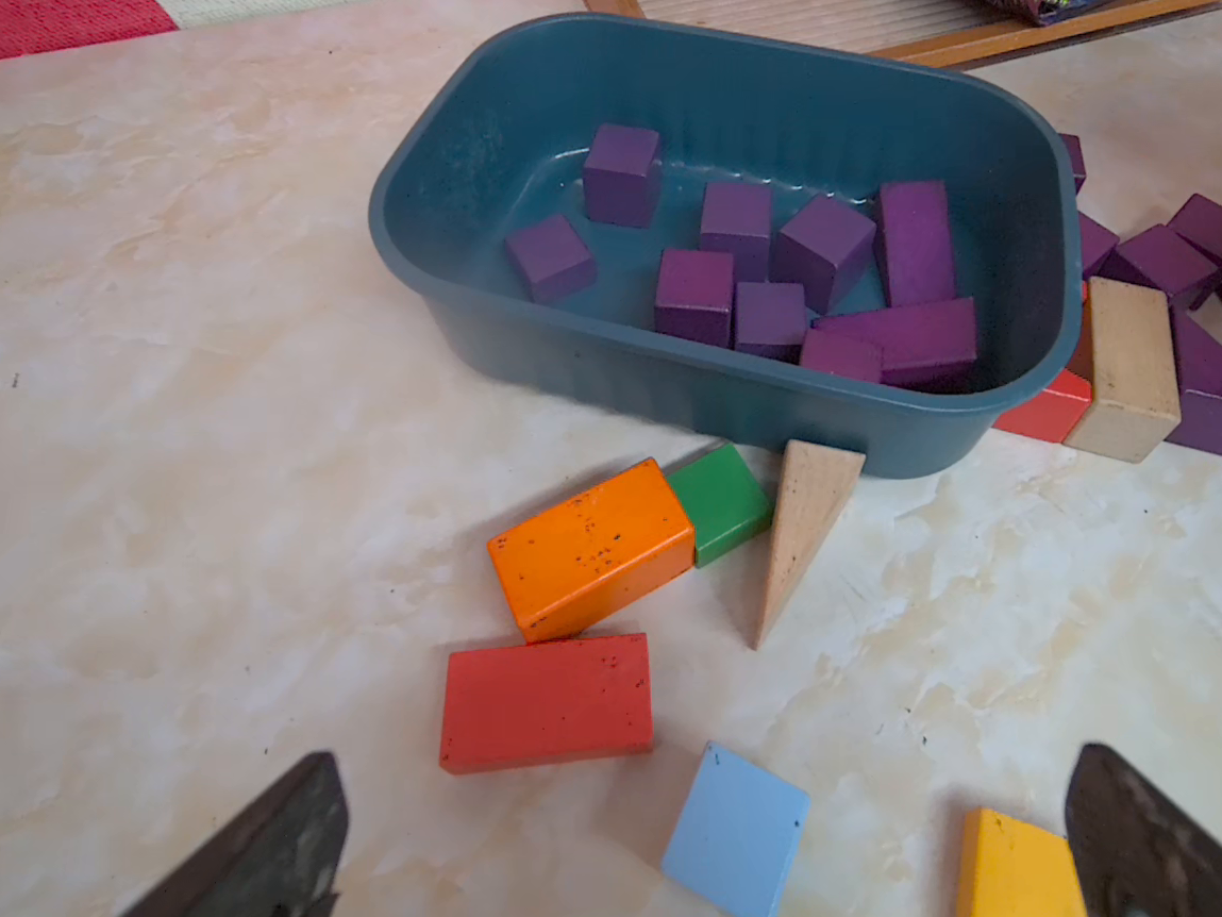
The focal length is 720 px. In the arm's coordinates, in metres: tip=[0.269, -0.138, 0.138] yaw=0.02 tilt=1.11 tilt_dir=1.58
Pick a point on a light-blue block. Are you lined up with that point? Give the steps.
Light-blue block: pixel (734, 838)
Where the gripper would land, going straight down: (692, 857)
Gap right in the image ≈ 0.011 m
Gap up in the image ≈ 0.004 m
Image right, in the arm's axes = (cos(yaw), sin(yaw)) = (cos(0.02), sin(0.02)) = (1.000, 0.020)
Image up, in the arm's axes = (-sin(yaw), cos(yaw)) = (-0.020, 1.000)
Move = gap right × image right + gap up × image up = 0.011 × (1.000, 0.020) + 0.004 × (-0.020, 1.000) = (0.011, 0.004) m
Goal = tip + move = (0.269, -0.138) + (0.011, 0.004) = (0.280, -0.134) m
Length of the move = √(0.011² + 0.004²) = 0.012 m
Lined up (within 0.02 m)? 0.012 < 0.02, so yes
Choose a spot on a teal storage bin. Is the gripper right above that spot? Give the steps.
Teal storage bin: pixel (812, 120)
Where the gripper would land, going straight down: (692, 857)
Gap right in the image ≈ 0.054 m
Gap up in the image ≈ 0.261 m
Image right, in the arm's axes = (cos(yaw), sin(yaw)) = (cos(0.02), sin(0.02)) = (1.000, 0.020)
Image up, in the arm's axes = (-sin(yaw), cos(yaw)) = (-0.020, 1.000)
Move = gap right × image right + gap up × image up = 0.054 × (1.000, 0.020) + 0.261 × (-0.020, 1.000) = (0.049, 0.262) m
Goal = tip + move = (0.269, -0.138) + (0.049, 0.262) = (0.318, 0.124) m
Length of the move = √(0.049² + 0.262²) = 0.267 m
Lined up (within 0.02 m)? 0.267 ≥ 0.02, so no
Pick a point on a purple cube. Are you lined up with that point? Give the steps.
Purple cube: pixel (826, 240)
Where the gripper would land, going straight down: (692, 857)
Gap right in the image ≈ 0.055 m
Gap up in the image ≈ 0.197 m
Image right, in the arm's axes = (cos(yaw), sin(yaw)) = (cos(0.02), sin(0.02)) = (1.000, 0.020)
Image up, in the arm's axes = (-sin(yaw), cos(yaw)) = (-0.020, 1.000)
Move = gap right × image right + gap up × image up = 0.055 × (1.000, 0.020) + 0.197 × (-0.020, 1.000) = (0.051, 0.198) m
Goal = tip + move = (0.269, -0.138) + (0.051, 0.198) = (0.320, 0.060) m
Length of the move = √(0.051² + 0.198²) = 0.204 m
Lined up (within 0.02 m)? 0.204 ≥ 0.02, so no
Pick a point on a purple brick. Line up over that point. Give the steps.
Purple brick: pixel (550, 253)
Where the gripper would land, going straight down: (692, 857)
Gap right in the image ≈ -0.060 m
Gap up in the image ≈ 0.205 m
Image right, in the arm's axes = (cos(yaw), sin(yaw)) = (cos(0.02), sin(0.02)) = (1.000, 0.020)
Image up, in the arm's axes = (-sin(yaw), cos(yaw)) = (-0.020, 1.000)
Move = gap right × image right + gap up × image up = -0.060 × (1.000, 0.020) + 0.205 × (-0.020, 1.000) = (-0.064, 0.204) m
Goal = tip + move = (0.269, -0.138) + (-0.064, 0.204) = (0.205, 0.066) m
Length of the move = √((-0.064)² + 0.204²) = 0.214 m
Already lined up (within 0.02 m)? 0.214 ≥ 0.02, so no
